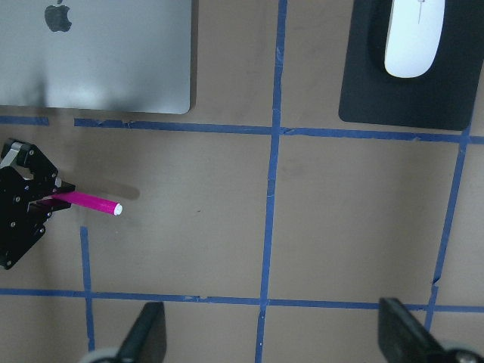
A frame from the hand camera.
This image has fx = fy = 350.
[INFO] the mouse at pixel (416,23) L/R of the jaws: right
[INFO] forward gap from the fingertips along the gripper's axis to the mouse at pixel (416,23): 25.2 cm
